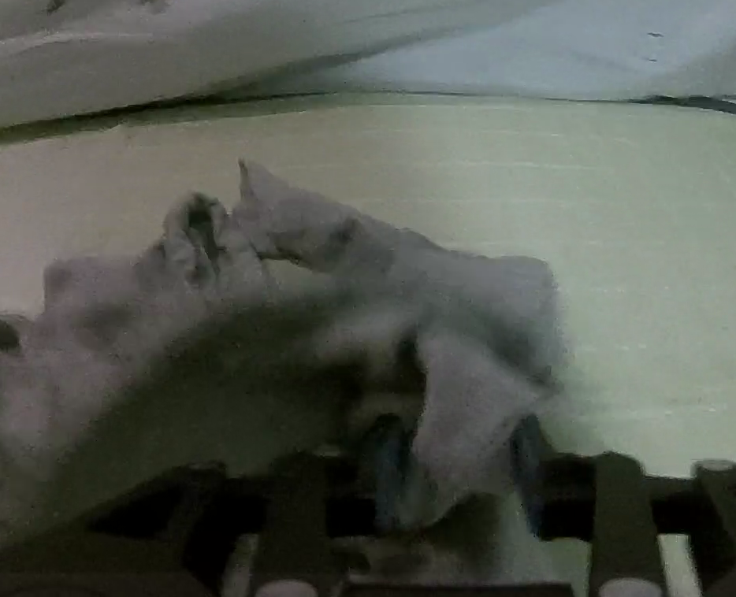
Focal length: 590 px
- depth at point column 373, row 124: 497 millimeters
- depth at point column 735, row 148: 462 millimeters
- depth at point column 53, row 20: 439 millimeters
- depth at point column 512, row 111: 509 millimeters
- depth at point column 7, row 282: 390 millimeters
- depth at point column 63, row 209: 442 millimeters
